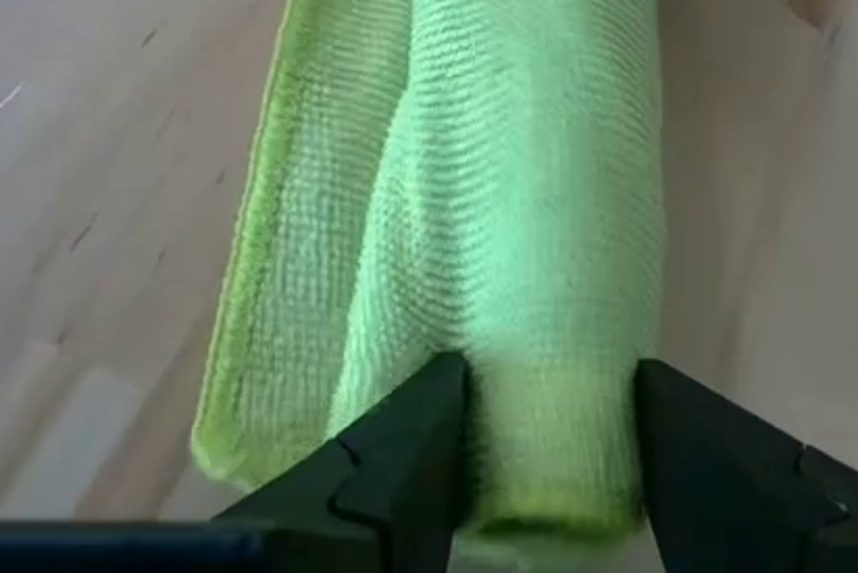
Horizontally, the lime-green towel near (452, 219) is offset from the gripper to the left.
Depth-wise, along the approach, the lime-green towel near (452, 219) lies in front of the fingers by 0.8 cm.
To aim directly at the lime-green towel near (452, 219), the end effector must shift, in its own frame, up.
